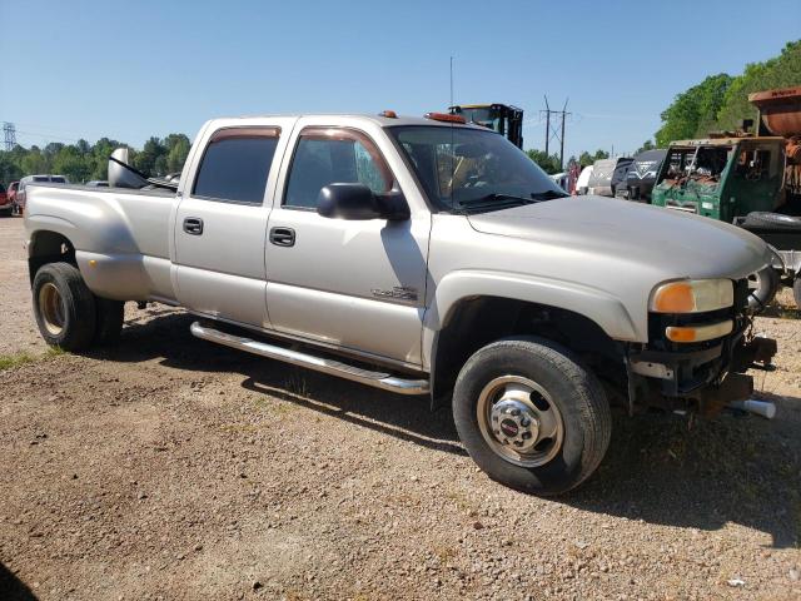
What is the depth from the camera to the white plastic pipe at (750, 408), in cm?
362.3
